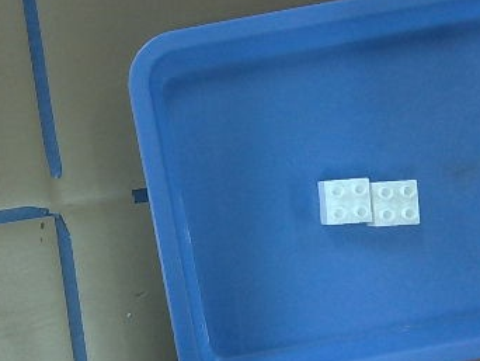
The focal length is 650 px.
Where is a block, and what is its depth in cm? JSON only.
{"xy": [344, 200], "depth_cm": 46.9}
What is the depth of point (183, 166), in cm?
48.9
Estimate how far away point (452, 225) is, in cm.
48.7
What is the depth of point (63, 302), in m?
0.490
